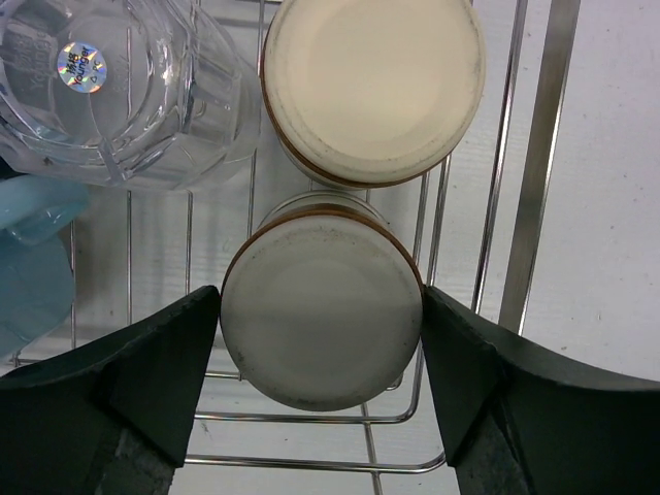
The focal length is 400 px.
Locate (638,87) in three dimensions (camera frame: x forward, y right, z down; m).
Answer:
(0.231, 0.175, -0.095)

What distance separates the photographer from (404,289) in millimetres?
126

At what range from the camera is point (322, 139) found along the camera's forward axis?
0.119m

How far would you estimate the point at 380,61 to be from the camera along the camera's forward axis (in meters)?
0.117

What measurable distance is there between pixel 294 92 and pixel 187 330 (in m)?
0.076

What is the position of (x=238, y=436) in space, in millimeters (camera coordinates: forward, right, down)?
(254, -62, 118)

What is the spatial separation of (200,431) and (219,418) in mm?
16

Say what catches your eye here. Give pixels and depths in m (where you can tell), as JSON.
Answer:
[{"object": "light blue cup", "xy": [31, 258], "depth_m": 0.180}, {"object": "faceted clear glass", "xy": [112, 93]}, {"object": "cream cup", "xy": [373, 88], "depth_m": 0.118}, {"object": "grey-white cup", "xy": [322, 315], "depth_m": 0.126}]

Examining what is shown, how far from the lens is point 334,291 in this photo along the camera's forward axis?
0.410 ft

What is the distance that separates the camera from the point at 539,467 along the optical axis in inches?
2.11

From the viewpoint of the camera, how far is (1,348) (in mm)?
172

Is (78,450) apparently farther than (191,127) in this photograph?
No

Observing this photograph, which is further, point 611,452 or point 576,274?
point 576,274

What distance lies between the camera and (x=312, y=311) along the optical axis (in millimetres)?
126

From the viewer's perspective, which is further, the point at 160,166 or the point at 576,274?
the point at 576,274

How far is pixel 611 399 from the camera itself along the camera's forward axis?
0.047 metres

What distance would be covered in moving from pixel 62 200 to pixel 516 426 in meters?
0.179

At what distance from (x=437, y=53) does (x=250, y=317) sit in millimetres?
98
